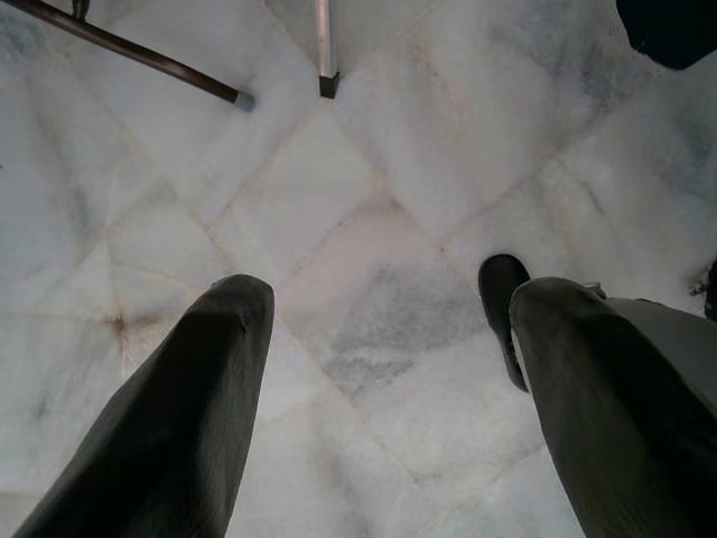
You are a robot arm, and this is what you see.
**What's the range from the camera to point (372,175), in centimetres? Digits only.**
64.8

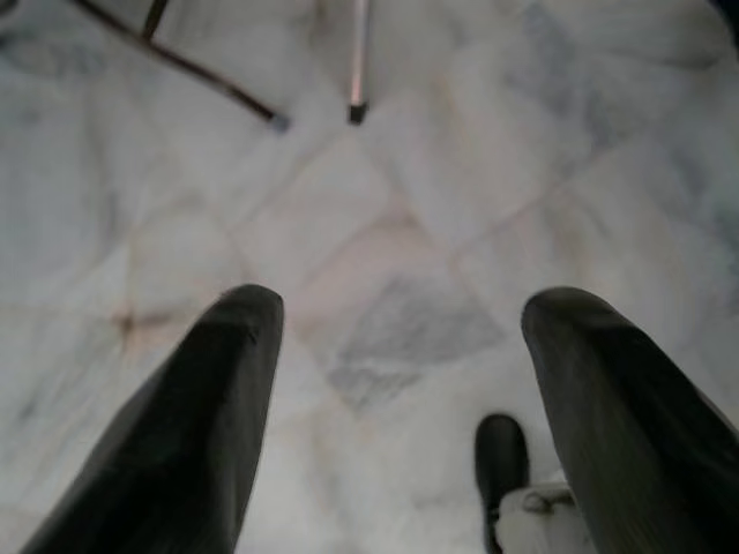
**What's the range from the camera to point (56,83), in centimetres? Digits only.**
86.8

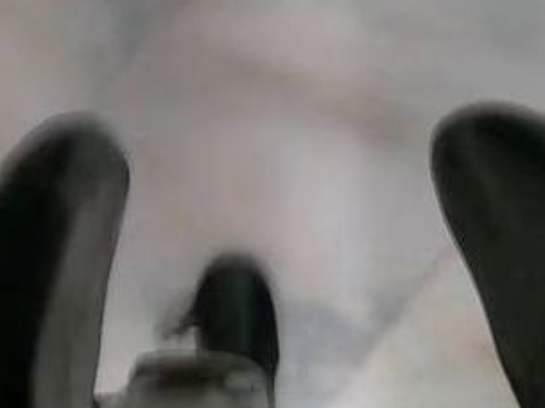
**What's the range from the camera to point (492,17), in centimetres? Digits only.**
61.2

